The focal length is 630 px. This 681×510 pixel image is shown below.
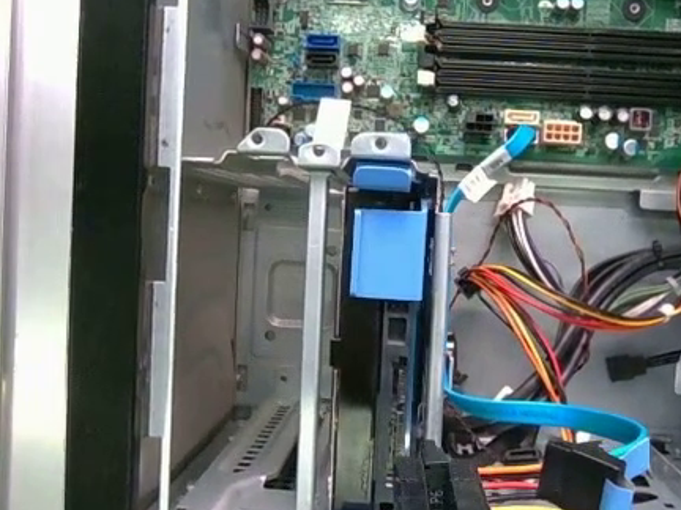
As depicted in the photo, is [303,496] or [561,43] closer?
[303,496]

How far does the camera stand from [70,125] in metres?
0.356

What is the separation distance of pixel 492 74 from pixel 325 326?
0.182 metres

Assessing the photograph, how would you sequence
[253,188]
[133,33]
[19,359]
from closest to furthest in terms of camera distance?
[133,33] < [253,188] < [19,359]

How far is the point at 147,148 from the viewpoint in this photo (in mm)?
175

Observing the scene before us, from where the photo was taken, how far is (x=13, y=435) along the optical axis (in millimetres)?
370

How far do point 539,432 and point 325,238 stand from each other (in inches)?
5.90

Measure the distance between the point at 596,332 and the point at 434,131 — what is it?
0.461ft

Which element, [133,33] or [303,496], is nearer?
[133,33]

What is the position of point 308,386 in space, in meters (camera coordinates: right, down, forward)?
(-0.009, 0.040, 0.190)

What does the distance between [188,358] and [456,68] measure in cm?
18.9

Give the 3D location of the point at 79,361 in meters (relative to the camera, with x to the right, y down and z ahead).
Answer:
(-0.071, 0.029, 0.177)

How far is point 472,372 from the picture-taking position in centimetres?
33.4

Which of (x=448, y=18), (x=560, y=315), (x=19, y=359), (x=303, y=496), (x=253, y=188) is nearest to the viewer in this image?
(x=303, y=496)

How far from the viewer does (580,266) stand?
12.70 inches

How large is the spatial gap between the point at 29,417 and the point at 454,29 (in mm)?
317

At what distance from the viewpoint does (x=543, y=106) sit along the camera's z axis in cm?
30.9

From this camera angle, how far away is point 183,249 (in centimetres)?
25.6

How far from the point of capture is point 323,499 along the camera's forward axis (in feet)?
0.634

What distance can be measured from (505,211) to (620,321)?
0.083m

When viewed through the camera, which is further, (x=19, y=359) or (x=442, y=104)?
(x=19, y=359)

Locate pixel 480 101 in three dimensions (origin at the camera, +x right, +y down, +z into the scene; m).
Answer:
(0.072, -0.079, 0.313)

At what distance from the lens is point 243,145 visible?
18.5cm
